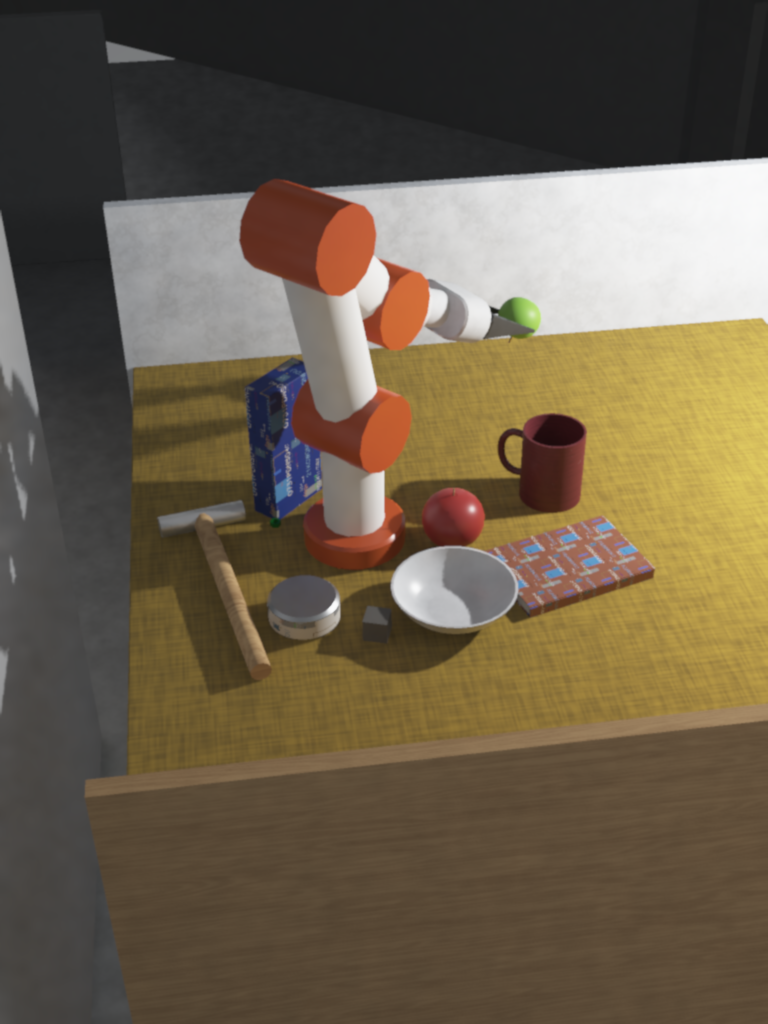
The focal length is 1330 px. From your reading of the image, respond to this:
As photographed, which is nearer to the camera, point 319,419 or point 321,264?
point 321,264

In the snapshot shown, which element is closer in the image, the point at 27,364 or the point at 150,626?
the point at 150,626

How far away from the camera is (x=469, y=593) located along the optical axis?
1.621m

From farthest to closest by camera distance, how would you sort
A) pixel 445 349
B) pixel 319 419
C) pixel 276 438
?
pixel 445 349
pixel 276 438
pixel 319 419

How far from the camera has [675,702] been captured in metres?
1.474

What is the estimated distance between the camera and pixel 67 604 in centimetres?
222.9

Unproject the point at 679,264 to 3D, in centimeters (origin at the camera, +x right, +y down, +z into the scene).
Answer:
(46.5, -38.9, 210.0)

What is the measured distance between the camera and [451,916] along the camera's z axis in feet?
4.276

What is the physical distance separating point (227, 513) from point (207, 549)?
0.077 meters

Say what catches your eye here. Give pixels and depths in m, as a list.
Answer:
- can [304, 607]: 1.556 m
- book [572, 565]: 1.644 m

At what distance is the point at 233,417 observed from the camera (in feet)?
6.402

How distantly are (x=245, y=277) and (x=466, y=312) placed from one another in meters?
0.457

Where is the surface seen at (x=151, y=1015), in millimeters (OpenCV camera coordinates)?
(-232, 501, 1330)

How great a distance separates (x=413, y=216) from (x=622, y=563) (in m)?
0.658

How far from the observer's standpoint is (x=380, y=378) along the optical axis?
6.679ft

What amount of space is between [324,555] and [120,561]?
1.401 meters

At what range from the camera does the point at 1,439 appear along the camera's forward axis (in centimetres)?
173.9

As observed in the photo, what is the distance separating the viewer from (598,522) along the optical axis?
67.46 inches
